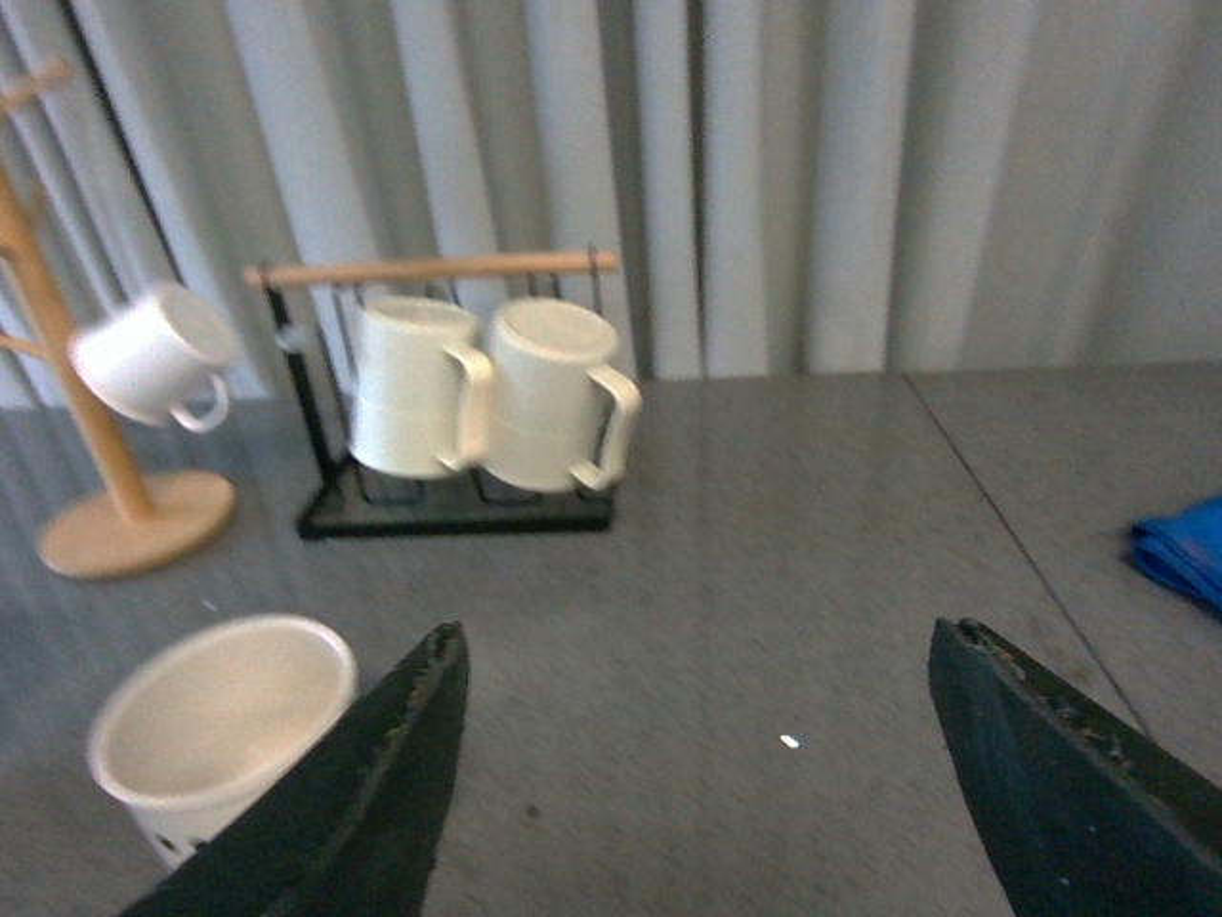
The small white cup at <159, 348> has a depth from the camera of 48 centimetres.
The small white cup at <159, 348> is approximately 9 centimetres in width.
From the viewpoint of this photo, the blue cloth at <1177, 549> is 44 centimetres away.
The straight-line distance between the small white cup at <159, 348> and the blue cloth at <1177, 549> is 63 centimetres.
